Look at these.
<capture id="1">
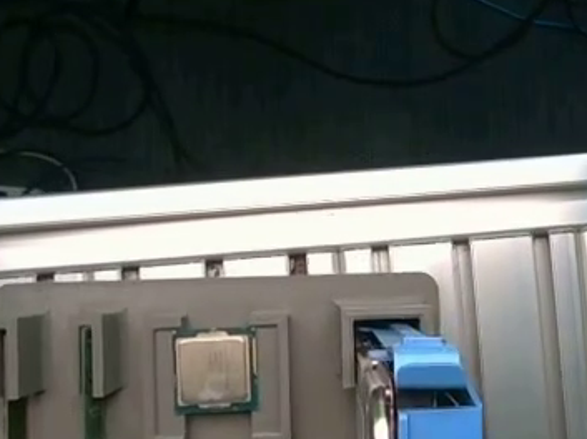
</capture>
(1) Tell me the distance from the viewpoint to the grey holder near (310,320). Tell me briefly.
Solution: I'd estimate 30.6 cm.
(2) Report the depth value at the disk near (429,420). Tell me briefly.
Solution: Approximately 15.2 cm.
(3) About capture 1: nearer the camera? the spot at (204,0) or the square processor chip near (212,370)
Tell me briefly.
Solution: The square processor chip near (212,370) is closer.
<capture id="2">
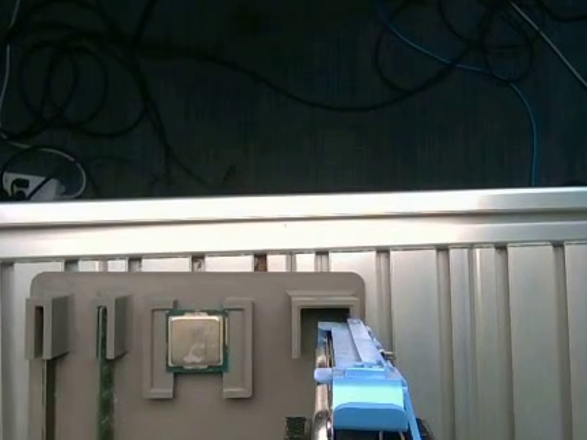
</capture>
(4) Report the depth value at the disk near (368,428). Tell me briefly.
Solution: That's 12.4 cm.
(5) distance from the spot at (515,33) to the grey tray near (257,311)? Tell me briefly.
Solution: approx 111.8 cm
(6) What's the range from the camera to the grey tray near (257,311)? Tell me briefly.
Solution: About 33.5 cm.
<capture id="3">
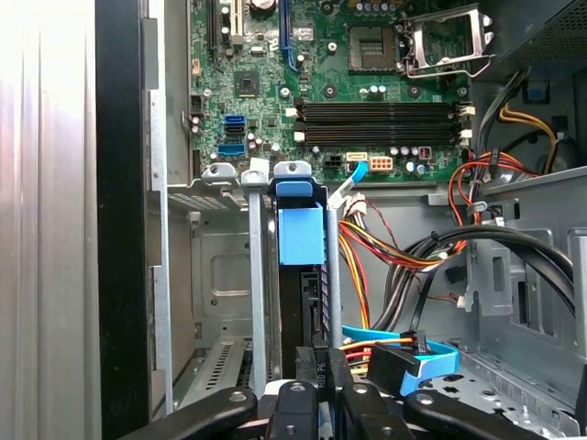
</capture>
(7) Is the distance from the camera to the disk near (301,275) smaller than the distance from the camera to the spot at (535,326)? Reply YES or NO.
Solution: YES
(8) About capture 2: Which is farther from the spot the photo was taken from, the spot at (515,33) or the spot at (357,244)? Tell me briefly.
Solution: My answer is the spot at (515,33).
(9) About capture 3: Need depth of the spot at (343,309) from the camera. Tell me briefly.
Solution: Approximately 32.2 cm.
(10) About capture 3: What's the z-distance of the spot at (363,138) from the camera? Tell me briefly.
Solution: Looks like 31.9 cm.
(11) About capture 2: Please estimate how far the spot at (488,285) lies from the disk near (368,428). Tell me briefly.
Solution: 24.8 cm
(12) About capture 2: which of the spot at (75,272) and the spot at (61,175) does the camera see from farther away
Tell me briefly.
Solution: The spot at (61,175), I'd say.
